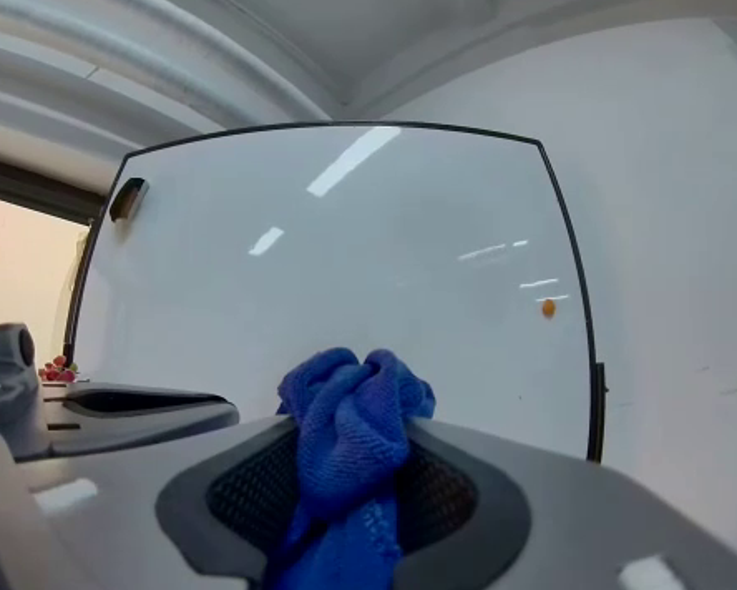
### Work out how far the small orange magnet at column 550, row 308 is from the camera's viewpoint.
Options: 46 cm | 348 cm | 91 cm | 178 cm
46 cm

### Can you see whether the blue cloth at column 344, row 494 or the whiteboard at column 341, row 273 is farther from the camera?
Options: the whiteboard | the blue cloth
the whiteboard

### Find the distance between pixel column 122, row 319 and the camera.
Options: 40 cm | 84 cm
40 cm

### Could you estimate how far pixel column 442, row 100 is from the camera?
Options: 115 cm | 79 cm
115 cm

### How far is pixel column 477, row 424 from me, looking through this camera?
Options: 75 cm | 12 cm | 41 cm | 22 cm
41 cm

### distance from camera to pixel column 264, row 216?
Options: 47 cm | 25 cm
47 cm

